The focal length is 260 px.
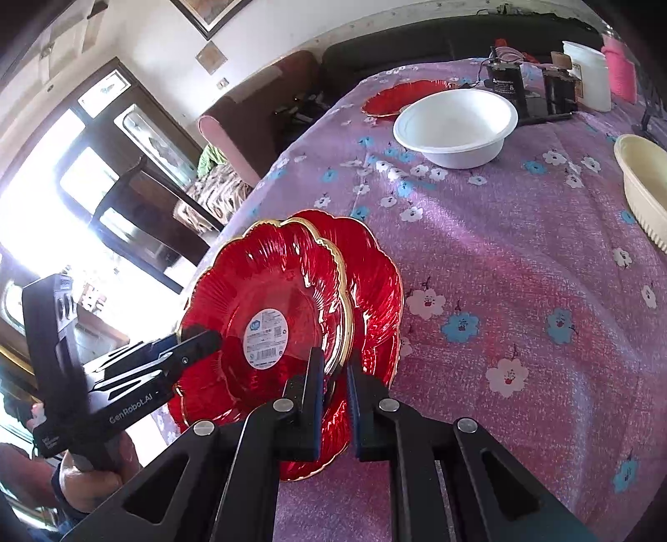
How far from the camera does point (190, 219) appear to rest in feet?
7.503

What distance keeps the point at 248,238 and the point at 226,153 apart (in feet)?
4.731

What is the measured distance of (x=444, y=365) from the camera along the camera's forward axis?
148 millimetres

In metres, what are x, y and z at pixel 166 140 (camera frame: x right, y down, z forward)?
(-2.099, -1.904, 2.397)

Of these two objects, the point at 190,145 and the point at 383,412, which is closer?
the point at 383,412

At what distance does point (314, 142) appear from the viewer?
0.389 meters

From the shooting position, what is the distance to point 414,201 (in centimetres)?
22.6

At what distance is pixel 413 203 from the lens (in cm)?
22.5

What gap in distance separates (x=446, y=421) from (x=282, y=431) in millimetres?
110

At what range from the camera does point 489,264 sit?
0.163 metres

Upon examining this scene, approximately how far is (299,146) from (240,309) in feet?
1.154

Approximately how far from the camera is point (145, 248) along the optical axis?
2.492 meters

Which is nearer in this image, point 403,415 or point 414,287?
point 403,415

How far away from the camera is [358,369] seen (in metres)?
0.103

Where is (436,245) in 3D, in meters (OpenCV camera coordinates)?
(0.086, -0.034, 0.192)

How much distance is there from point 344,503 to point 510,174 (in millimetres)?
309

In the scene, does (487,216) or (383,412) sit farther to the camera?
(487,216)

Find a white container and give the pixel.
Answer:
[587,75]

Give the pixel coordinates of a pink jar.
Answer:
[622,71]
